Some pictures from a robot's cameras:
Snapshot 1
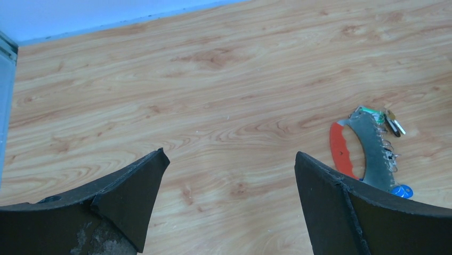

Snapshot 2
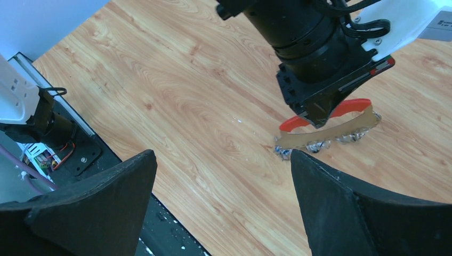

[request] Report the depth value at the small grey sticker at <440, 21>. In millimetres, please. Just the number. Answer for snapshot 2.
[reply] 179
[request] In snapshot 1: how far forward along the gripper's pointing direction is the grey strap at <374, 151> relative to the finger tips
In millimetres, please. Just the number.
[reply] 139
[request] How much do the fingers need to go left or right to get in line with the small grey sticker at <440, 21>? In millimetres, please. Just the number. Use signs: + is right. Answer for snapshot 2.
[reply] +176
